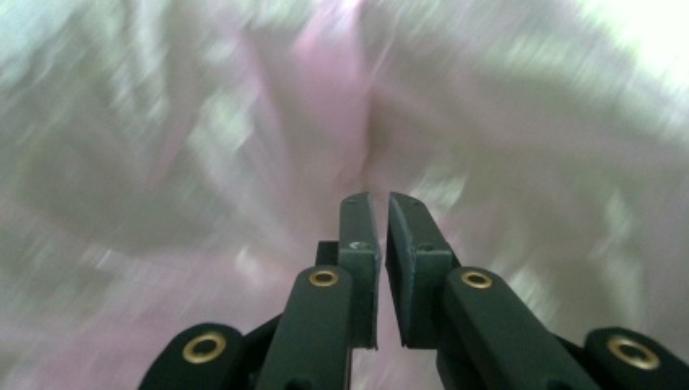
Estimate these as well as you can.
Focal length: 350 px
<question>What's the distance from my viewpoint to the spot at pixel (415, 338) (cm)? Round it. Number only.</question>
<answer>8</answer>
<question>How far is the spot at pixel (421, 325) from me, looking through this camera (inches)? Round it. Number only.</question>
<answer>3</answer>
